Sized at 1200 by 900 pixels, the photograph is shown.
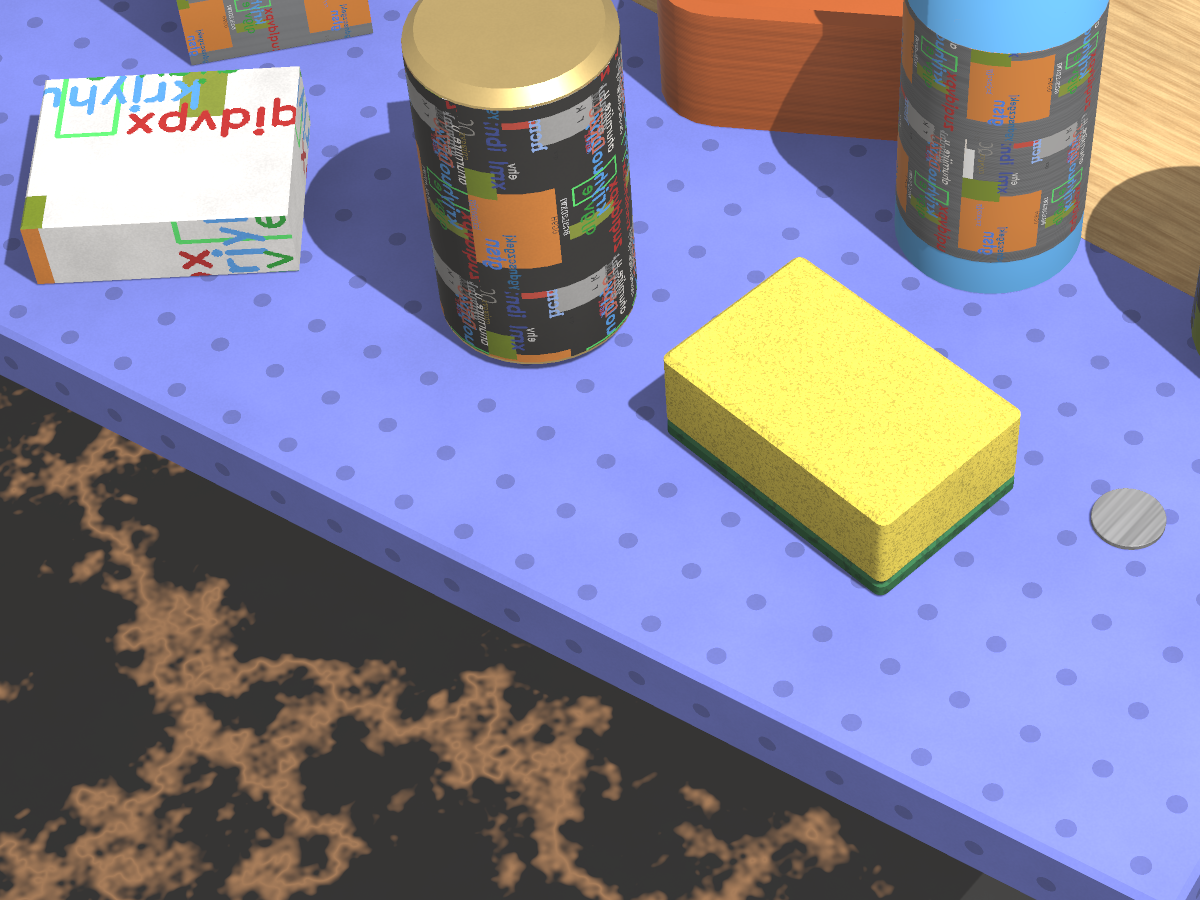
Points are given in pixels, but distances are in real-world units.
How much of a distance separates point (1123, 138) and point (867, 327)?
0.156 m

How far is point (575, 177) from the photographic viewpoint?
31.66 inches

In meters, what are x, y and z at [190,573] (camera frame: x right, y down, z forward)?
(-0.255, 0.077, 1.644)

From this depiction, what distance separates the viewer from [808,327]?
0.822 metres

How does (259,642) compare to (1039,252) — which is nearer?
(1039,252)

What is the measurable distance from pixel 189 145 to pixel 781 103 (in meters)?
0.205

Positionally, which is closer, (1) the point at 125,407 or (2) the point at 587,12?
(2) the point at 587,12

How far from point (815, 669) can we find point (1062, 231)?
7.11 inches

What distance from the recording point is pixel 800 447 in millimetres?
791

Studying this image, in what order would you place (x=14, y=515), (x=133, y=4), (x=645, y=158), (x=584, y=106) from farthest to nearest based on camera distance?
1. (x=14, y=515)
2. (x=133, y=4)
3. (x=645, y=158)
4. (x=584, y=106)

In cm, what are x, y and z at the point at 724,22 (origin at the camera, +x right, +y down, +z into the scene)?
(4.2, -14.5, 89.6)

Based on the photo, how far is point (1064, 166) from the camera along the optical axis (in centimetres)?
84.0

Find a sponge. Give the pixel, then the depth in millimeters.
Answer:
(841, 423), 796 millimeters

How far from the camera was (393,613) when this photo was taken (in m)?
1.616

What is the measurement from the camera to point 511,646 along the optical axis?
1595mm

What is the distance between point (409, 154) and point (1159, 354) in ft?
0.888

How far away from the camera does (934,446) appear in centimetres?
78.9

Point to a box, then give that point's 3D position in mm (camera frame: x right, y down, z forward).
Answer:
[168, 176], at (-146, -92, 894)

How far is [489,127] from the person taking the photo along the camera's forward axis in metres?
0.782
